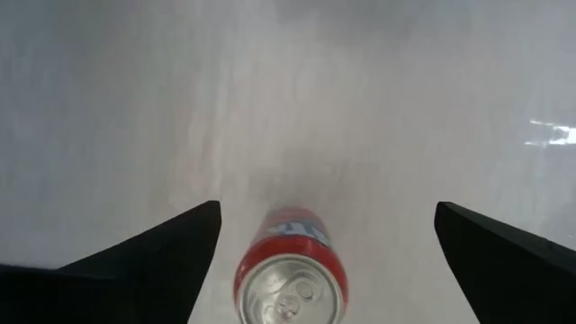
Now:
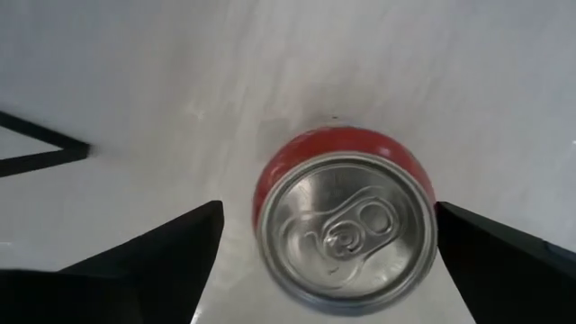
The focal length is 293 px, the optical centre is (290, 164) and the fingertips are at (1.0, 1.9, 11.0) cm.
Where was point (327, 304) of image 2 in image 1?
out of view
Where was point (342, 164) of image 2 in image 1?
[283, 260]
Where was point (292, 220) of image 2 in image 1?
[257, 299]
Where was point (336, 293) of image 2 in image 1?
out of view
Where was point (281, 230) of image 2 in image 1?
[251, 307]
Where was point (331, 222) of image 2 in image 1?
[280, 297]
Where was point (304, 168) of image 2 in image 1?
[260, 267]
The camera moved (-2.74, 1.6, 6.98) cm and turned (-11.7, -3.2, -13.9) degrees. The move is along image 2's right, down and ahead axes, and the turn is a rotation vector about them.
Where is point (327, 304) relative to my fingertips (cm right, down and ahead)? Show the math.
Match in image 1: out of view, so can't triangulate
Estimated depth ~ 10.3 cm
Right of the camera = (x - centre x) * depth / focal length = (327 - 290) * 10.3 / 293 = 1.3 cm
Down from the camera = (y - centre y) * depth / focal length = (304 - 164) * 10.3 / 293 = 4.9 cm
From the fingertips = (right, down, depth) - fingertips = (1.3, 4.9, 10.3) - (1.0, 1.9, 11.0) = (0.3, 3.0, -0.7) cm
Between the fingers? no
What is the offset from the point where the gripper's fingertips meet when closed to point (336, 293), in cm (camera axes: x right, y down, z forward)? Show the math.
Match in image 1: out of view, so can't triangulate
Estimated depth ~ 10.3 cm
Right of the camera = (x - centre x) * depth / focal length = (336 - 290) * 10.3 / 293 = 1.6 cm
Down from the camera = (y - centre y) * depth / focal length = (293 - 164) * 10.3 / 293 = 4.5 cm
From the fingertips = (right, down, depth) - fingertips = (1.6, 4.5, 10.3) - (1.0, 1.9, 11.0) = (0.6, 2.6, -0.7) cm
Between the fingers? no
